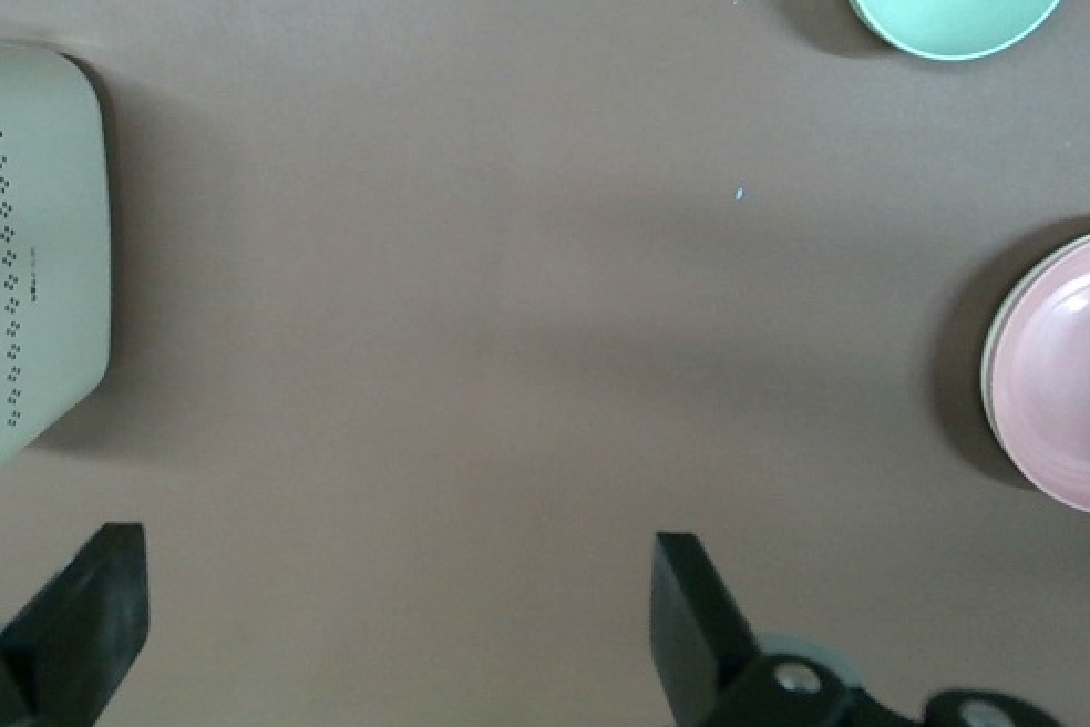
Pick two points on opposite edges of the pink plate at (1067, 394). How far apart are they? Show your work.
Real size: about 17.9 cm
Edge pixels: (1067, 244), (1067, 504)
Apparent size = 504 - 244 = 260 px
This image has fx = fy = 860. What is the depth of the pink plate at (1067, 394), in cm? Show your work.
Depth = focal length * real size / apparent size = 860 * 17.9 / 260 = 59.2 cm
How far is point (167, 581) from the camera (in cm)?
65.4
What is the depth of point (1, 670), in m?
0.105
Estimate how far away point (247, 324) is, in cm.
61.0
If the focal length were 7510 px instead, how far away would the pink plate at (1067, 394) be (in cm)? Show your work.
Depth = focal length * real size / apparent size = 7510 * 17.9 / 260 = 517.0 cm
